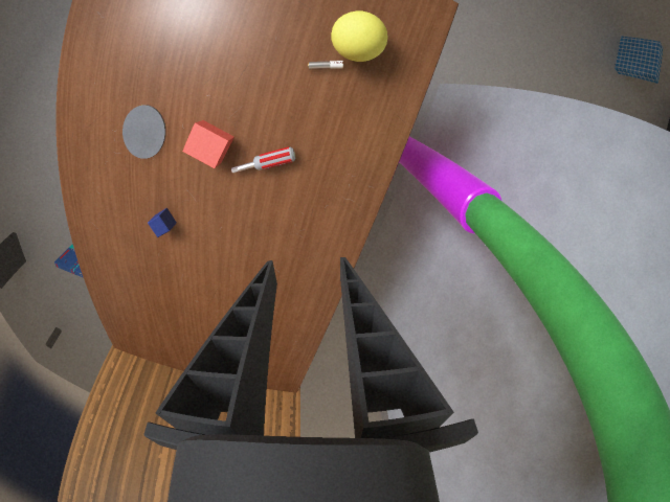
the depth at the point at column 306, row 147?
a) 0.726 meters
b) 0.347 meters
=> b) 0.347 meters
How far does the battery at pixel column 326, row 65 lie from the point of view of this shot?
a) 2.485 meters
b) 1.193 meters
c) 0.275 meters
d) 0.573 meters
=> c) 0.275 meters
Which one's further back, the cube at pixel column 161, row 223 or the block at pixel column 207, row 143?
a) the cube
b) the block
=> a) the cube
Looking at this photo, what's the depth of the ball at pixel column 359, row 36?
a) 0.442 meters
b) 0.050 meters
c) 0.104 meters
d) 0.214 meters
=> d) 0.214 meters
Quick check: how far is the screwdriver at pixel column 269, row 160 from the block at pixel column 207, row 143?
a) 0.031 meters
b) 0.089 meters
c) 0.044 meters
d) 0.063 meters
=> b) 0.089 meters
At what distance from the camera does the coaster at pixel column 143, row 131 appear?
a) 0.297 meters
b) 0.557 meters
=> a) 0.297 meters
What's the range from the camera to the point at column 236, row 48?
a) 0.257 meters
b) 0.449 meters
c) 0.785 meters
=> a) 0.257 meters
